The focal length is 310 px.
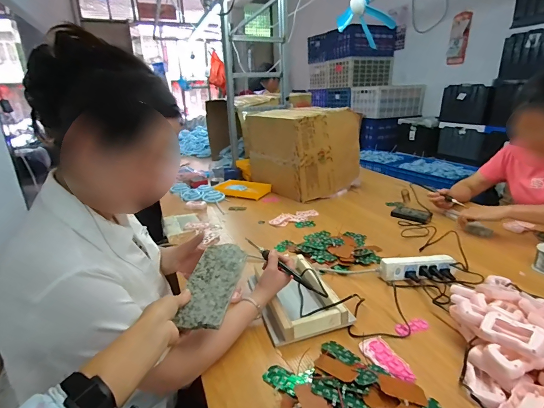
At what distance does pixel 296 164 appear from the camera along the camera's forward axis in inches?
50.79

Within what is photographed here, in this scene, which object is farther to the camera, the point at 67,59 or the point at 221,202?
the point at 221,202

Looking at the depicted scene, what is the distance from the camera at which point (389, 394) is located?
1.576 feet

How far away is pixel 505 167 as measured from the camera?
1.218 metres

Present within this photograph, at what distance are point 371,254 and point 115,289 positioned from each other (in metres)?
0.687

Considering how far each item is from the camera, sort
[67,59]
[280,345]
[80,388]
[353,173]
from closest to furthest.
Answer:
[80,388], [67,59], [280,345], [353,173]

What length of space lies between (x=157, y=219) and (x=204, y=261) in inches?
32.73

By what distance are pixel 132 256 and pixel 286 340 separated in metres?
0.331

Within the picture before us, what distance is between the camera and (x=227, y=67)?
5.466 feet

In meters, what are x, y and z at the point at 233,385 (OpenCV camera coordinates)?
(-0.065, 0.308, 0.523)

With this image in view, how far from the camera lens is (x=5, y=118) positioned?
2078 millimetres

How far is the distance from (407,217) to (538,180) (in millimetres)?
449

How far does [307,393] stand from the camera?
0.468m

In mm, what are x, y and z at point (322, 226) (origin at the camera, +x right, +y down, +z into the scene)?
(183, 82, 1108)

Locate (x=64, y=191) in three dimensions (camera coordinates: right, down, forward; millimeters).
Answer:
(-324, -19, 479)

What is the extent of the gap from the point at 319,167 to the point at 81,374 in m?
1.131

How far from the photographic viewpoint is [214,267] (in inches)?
22.45

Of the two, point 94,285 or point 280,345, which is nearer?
point 94,285

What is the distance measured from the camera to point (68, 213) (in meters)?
0.477

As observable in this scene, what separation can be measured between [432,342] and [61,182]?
2.507 ft

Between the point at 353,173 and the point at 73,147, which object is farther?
the point at 353,173

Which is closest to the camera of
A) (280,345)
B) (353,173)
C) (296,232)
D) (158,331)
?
(158,331)

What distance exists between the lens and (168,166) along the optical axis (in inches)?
21.22
